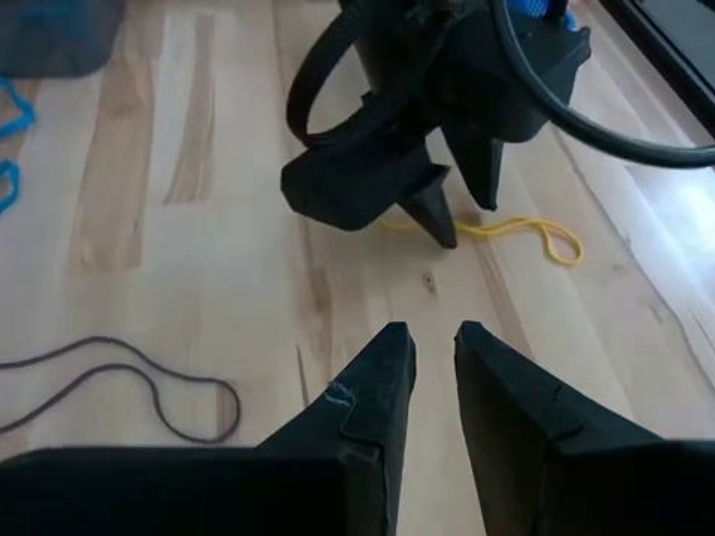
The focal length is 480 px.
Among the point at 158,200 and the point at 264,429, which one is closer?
the point at 264,429

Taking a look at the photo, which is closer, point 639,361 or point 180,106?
point 639,361

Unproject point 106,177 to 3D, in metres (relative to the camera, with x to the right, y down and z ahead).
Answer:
(-0.170, -0.061, 0.341)

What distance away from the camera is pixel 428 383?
0.262 m

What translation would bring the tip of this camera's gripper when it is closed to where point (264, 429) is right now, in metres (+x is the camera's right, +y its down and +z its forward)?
(-0.065, 0.064, 0.140)

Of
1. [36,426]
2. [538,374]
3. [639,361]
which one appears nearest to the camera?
[538,374]

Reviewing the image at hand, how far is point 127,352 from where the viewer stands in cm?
27.0

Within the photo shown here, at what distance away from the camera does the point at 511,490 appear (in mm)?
72

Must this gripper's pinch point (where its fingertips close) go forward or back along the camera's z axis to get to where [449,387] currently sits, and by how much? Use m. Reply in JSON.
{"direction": "forward", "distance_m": 0.153}

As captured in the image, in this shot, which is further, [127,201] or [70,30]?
[70,30]

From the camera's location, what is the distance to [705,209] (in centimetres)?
33.9

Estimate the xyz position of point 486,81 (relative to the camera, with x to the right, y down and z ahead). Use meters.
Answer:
(0.058, -0.084, 0.212)

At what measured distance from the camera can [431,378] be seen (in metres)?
0.264

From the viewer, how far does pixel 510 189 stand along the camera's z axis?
1.131 feet

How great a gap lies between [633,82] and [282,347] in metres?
0.394

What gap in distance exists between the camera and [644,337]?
0.916 feet

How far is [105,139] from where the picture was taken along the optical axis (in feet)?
1.190

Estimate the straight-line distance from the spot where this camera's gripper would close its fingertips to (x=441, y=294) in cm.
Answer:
18.9

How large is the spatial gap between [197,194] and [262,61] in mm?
156

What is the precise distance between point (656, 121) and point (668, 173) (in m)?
0.063

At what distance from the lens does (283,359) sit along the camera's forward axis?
269 millimetres

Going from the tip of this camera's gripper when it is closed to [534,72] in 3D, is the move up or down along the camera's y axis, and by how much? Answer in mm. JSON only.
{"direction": "up", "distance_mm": 94}

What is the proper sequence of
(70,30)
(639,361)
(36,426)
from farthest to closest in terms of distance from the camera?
(70,30)
(639,361)
(36,426)

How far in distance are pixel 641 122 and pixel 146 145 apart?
39.5 cm

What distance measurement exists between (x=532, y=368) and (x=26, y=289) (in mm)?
304

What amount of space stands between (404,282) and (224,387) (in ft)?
0.390

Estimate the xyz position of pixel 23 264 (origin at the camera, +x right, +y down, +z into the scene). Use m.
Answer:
(-0.197, -0.002, 0.300)
